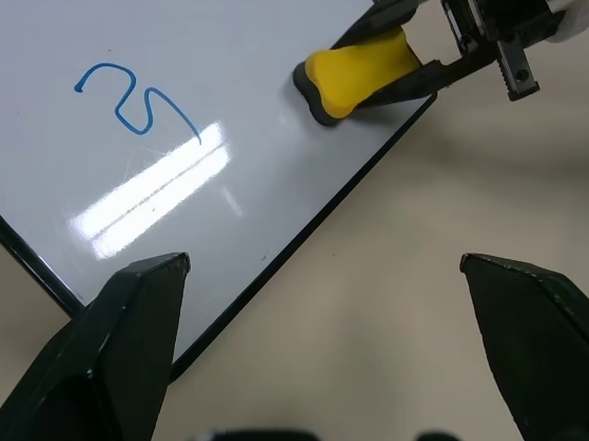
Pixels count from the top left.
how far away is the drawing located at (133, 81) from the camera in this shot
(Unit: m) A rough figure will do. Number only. 0.17
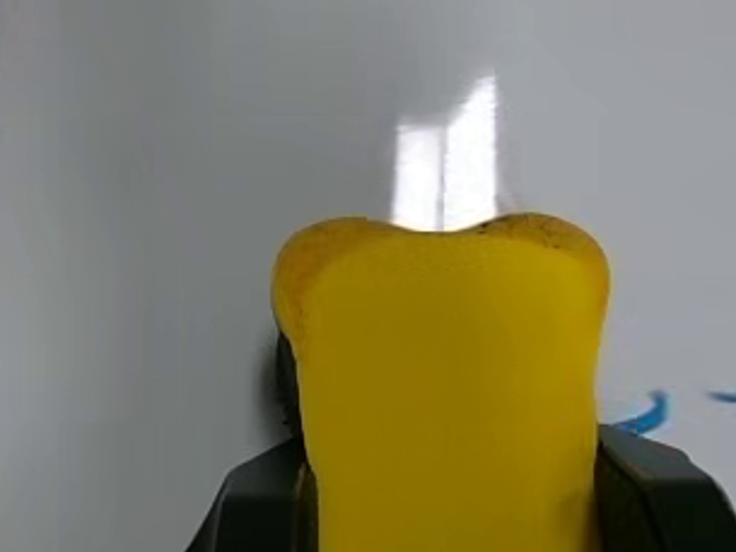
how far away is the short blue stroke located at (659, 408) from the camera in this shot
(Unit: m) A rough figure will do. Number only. 0.12
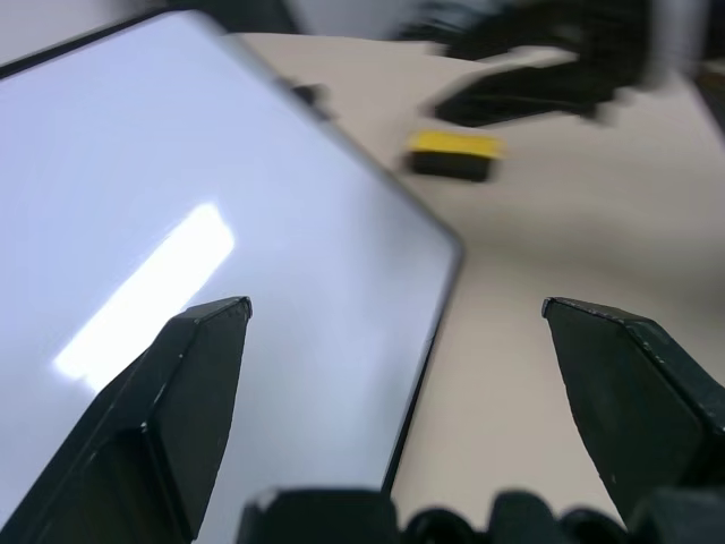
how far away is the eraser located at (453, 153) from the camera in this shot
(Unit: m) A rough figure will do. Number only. 0.36
